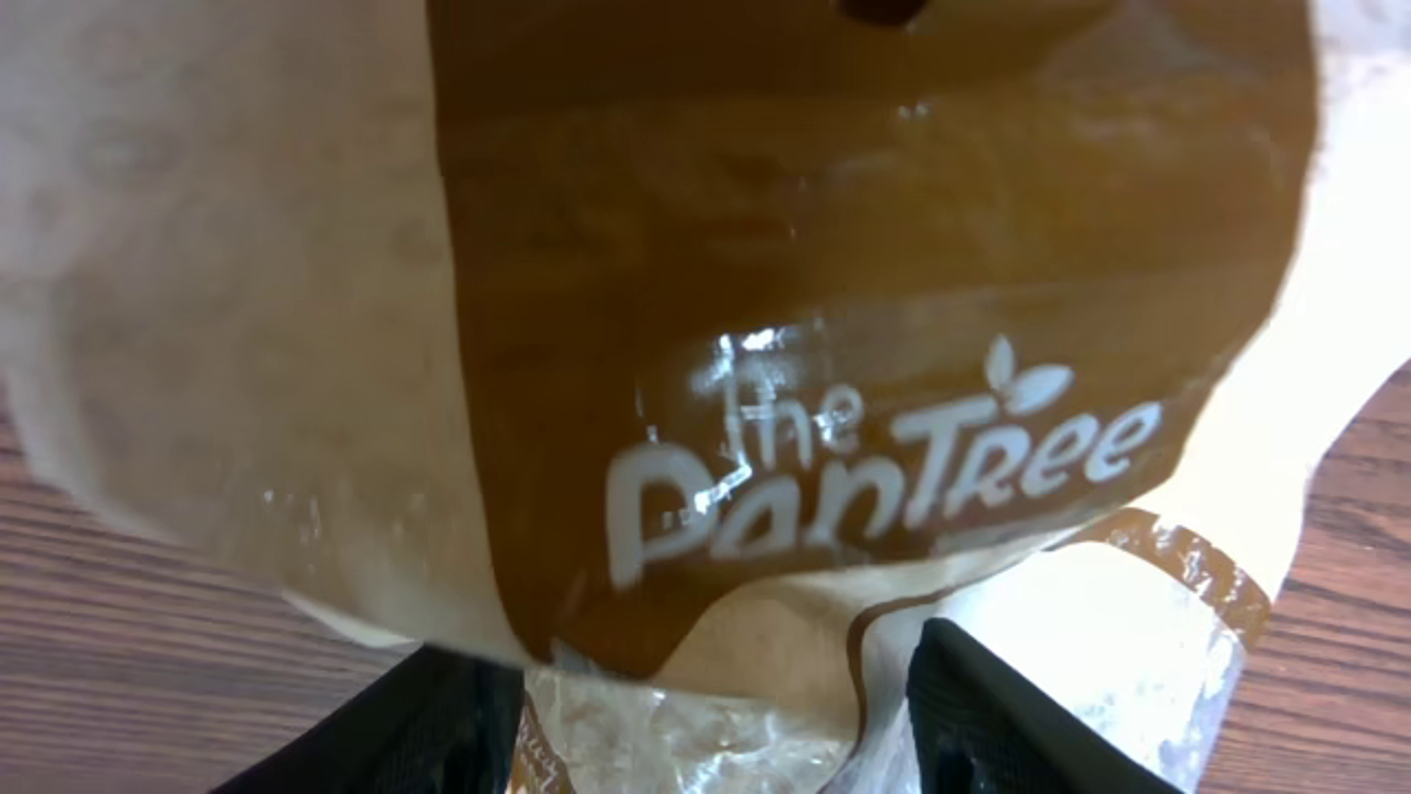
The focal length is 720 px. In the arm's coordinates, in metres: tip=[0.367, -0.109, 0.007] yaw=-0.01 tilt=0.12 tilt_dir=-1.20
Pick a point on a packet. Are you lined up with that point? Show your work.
Packet: pixel (620, 327)
Where the gripper would land: (699, 636)
Error right in the picture ≈ -0.008 m
Error up in the picture ≈ 0.042 m
Picture right, in the arm's axes = (cos(yaw), sin(yaw)) = (cos(-0.01), sin(-0.01)) = (1.000, -0.010)
Picture up, in the arm's axes = (-sin(yaw), cos(yaw)) = (0.010, 1.000)
Move = error right * picture right + error up * picture up = -0.008 * (1.000, -0.010) + 0.042 * (0.010, 1.000) = (-0.008, 0.042) m
New position = tip + move = (0.367, -0.109) + (-0.008, 0.042) = (0.359, -0.067) m
Length of the move = sqrt((-0.008)^2 + 0.042^2) = 0.043 m
Lined up (within 0.02 m)? 0.043 >= 0.02, so no
